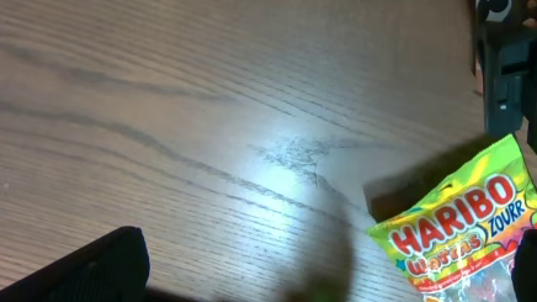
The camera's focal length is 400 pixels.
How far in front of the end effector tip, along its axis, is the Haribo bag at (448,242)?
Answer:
17.3 cm
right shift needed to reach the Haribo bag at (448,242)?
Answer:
yes
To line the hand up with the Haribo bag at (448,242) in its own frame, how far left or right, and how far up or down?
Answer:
10.0 cm to the right, 16.9 cm down
